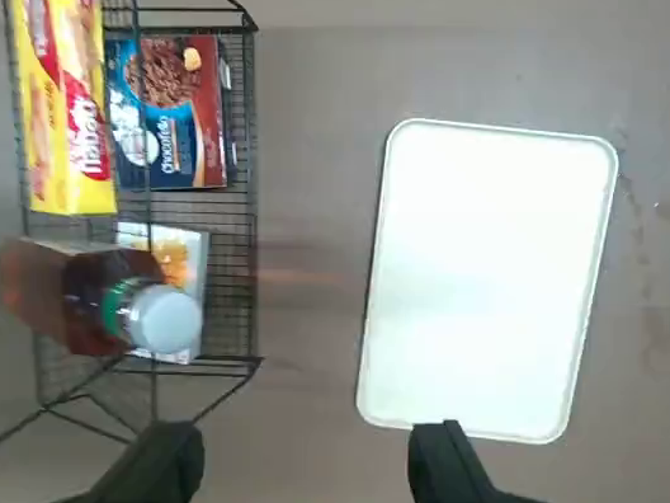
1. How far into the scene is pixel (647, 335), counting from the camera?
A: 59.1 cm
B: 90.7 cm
A: 59.1 cm
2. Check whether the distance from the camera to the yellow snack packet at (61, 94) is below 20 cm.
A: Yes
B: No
B: No
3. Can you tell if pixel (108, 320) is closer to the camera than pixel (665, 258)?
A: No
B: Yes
B: Yes
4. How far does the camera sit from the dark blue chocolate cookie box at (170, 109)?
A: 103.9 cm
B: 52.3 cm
B: 52.3 cm
